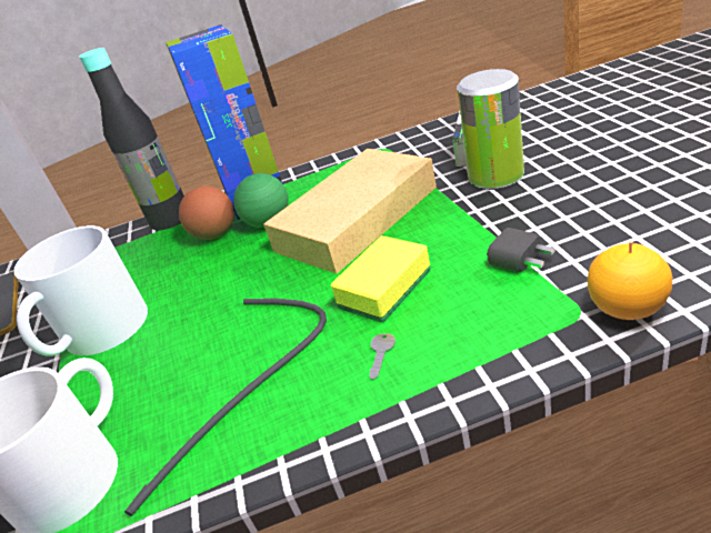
what depth is the box @ (350,209) at
Tell me briefly.
Maybe 64.8 cm.
Is the point at (166,189) less than 60 cm away from where the picture was taken? Answer yes or no.
No.
Could you work out the distance between the mug @ (54,451) and the point at (336,298)? Tell me briefly.
Somewhere around 26.5 cm.
What's the distance from my viewpoint to the bottle @ (134,146)? Tell me briefly.
About 73.0 cm.
Which is closer: the mug @ (54,451), the point at (302,205)? Answer in a sentence.
The mug @ (54,451) is nearer the lens.
I want to know how far the box @ (350,209) is from the bottle @ (134,146). Tell me briefly.
roughly 29.2 cm
What's the as-the-crow-flies distance from the point at (314,212) to the point at (166,189)? Tell me briefly.
23.5 cm or so.
What's the as-the-crow-flies distance from the point at (123,332) to the point at (302,205)? Tell me briefly.
Best guess: 23.6 cm.
